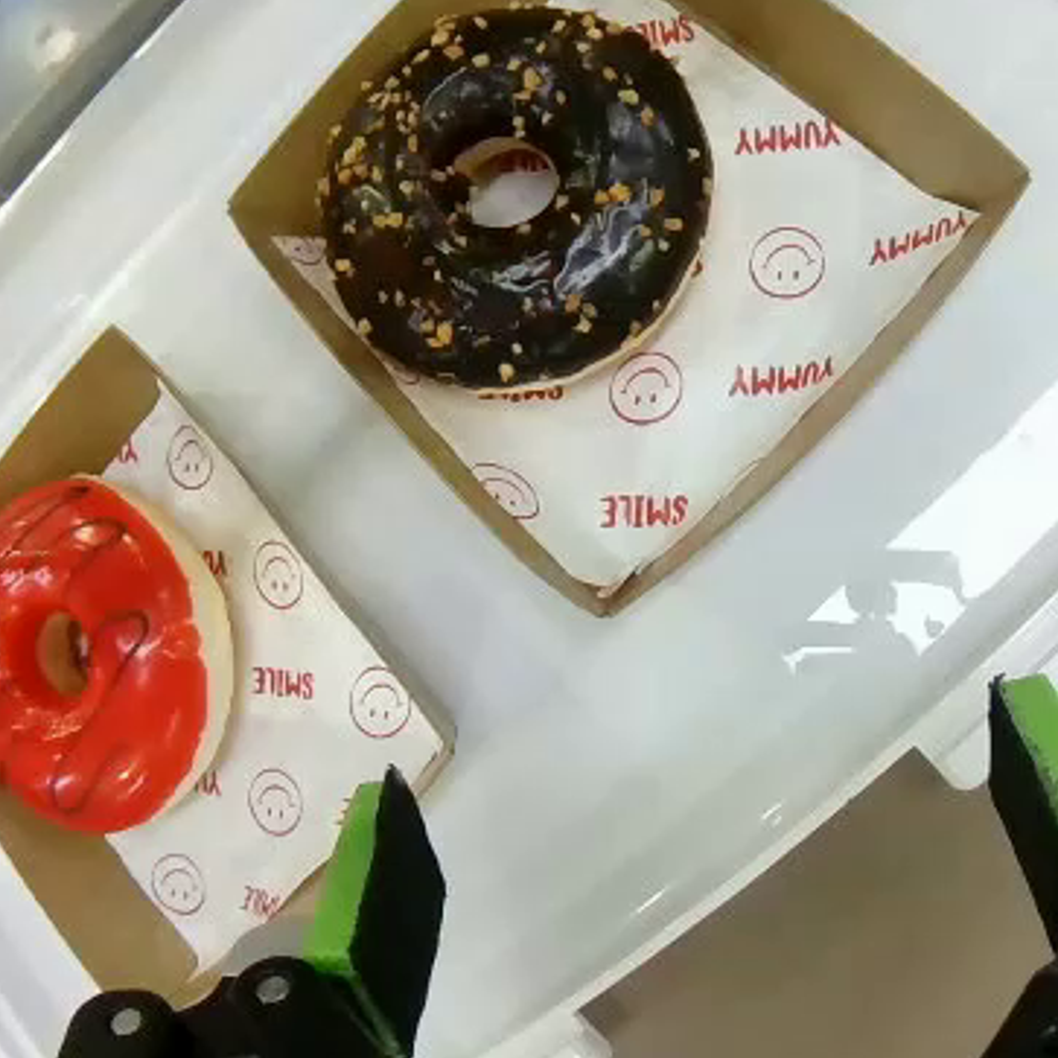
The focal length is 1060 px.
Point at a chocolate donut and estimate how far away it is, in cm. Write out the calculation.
Pixel: (467, 301)
Opposite edges: (324, 229), (709, 165)
Size in the image = sqrt((709 - 324)^2 + (229 - 165)^2) = 390 px
True size ≈ 9.0 cm
Depth = focal length * true size / size in the image = 1060 * 9.0 / 390 = 24.5 cm
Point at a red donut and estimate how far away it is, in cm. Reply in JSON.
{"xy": [85, 613], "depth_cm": 24.9}
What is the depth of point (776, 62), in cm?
24.8
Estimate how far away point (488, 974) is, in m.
0.236
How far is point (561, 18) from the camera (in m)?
0.232
